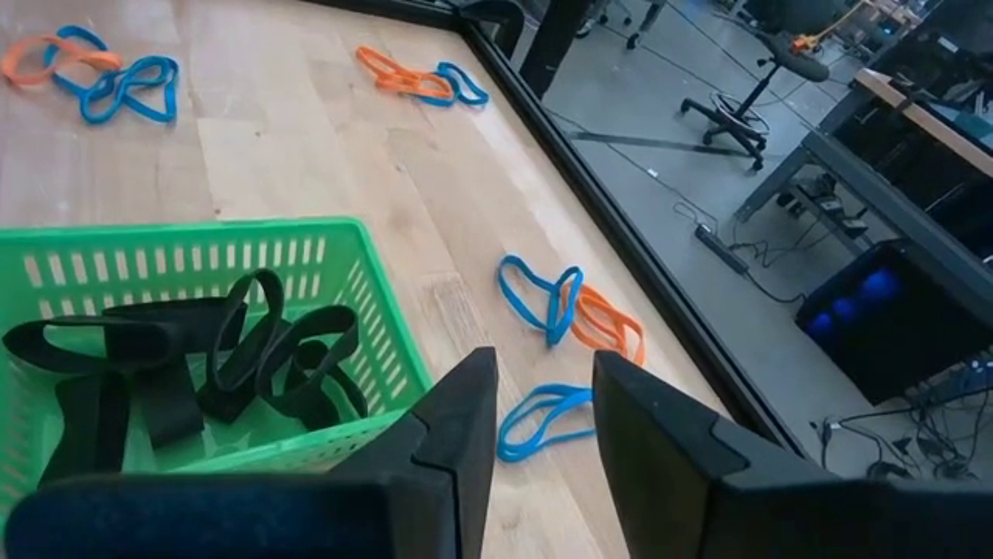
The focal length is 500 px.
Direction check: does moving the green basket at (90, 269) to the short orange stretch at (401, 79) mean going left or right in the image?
right

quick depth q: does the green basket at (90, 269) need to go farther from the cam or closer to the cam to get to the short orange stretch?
farther

